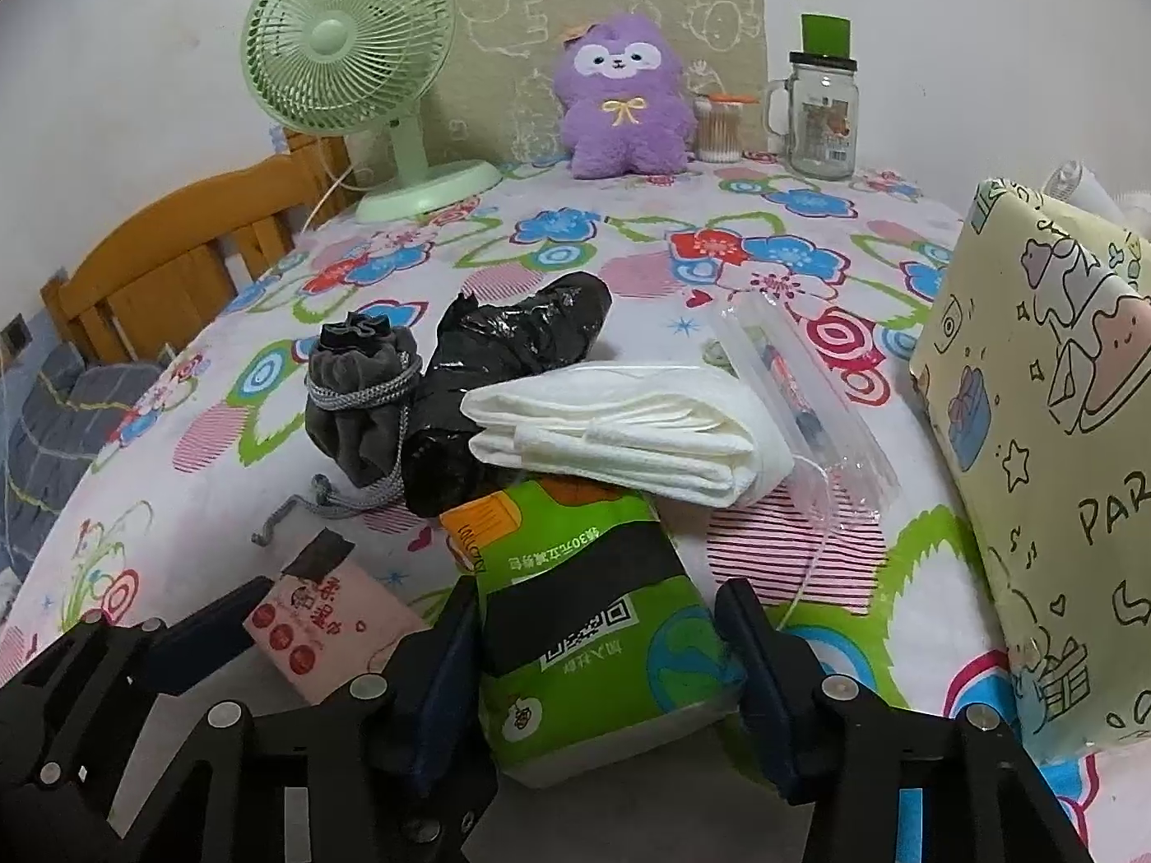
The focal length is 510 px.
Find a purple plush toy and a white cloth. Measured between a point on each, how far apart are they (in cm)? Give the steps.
Purple plush toy: pixel (628, 118), depth: about 41.8 cm
White cloth: pixel (688, 433), depth: about 11.3 cm
Difference across the image: about 33.3 cm
Depth difference = 41.8 - 11.3 = 30.5 cm
Straight-line distance = sqrt(difference across the image^2 + depth difference^2) = sqrt(33.3^2 + 30.5^2) = 45.2 cm
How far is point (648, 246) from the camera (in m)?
0.31
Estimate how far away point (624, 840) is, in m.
0.09
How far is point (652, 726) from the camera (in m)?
0.09
